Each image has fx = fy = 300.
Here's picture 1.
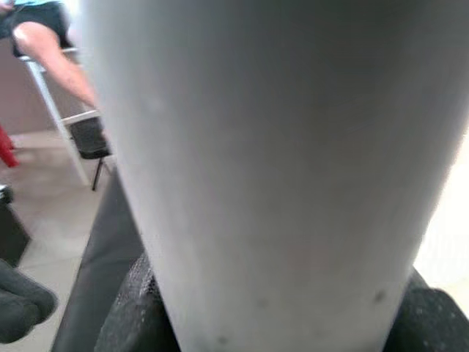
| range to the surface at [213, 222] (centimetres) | 4.7 |
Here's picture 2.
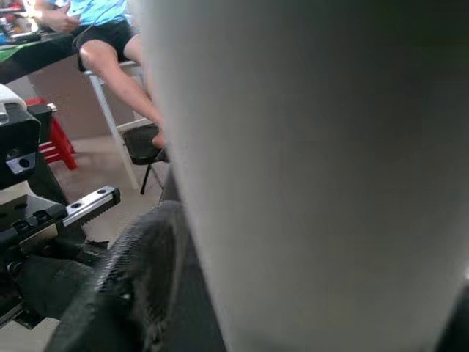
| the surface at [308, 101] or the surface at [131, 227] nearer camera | surface at [308, 101] |
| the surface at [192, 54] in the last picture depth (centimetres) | 4.3 |
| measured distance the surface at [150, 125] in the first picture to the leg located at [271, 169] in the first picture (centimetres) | 1.9 |
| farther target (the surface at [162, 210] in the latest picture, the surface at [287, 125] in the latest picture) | surface at [162, 210] in the latest picture |
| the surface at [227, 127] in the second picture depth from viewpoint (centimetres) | 4.6 |
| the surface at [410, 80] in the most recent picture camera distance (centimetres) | 4.1 |
